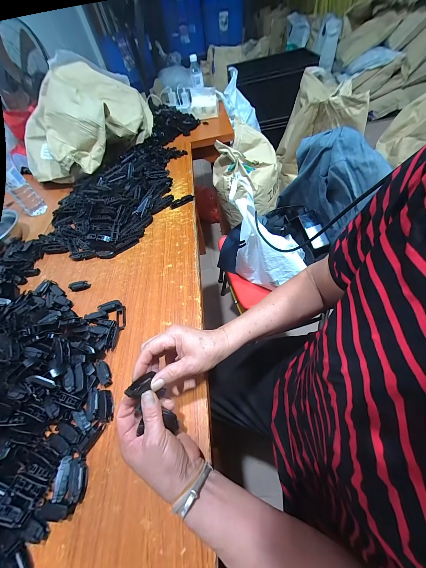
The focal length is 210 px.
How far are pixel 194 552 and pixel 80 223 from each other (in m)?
0.747

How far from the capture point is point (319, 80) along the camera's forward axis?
1351 mm

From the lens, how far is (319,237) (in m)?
0.625

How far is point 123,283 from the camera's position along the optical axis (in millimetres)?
515

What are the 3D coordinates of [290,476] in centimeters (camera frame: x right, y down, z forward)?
(13.1, 32.5, 35.7)

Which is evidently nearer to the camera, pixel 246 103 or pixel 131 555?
pixel 131 555

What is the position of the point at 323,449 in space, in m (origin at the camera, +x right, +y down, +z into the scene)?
(0.140, 0.211, 0.268)

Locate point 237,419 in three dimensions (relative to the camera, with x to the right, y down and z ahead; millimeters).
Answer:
(54, 295, 459)

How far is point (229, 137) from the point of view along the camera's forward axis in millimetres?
924

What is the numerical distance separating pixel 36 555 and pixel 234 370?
1.221 feet

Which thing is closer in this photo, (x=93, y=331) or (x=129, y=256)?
(x=93, y=331)

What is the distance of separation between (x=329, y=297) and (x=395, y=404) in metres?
0.179

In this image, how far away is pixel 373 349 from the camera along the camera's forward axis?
0.212 meters

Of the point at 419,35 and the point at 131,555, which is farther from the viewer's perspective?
the point at 419,35

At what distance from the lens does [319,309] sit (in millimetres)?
370

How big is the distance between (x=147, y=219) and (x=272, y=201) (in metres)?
0.656

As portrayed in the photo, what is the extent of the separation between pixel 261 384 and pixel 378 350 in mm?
284

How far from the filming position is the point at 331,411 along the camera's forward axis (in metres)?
0.248

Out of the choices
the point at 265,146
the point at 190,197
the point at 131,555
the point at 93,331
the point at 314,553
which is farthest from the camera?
the point at 265,146

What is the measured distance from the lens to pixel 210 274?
1.229m

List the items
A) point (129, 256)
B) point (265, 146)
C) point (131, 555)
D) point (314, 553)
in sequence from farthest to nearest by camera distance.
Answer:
point (265, 146)
point (129, 256)
point (131, 555)
point (314, 553)

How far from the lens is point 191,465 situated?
259 millimetres

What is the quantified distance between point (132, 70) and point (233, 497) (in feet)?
8.206
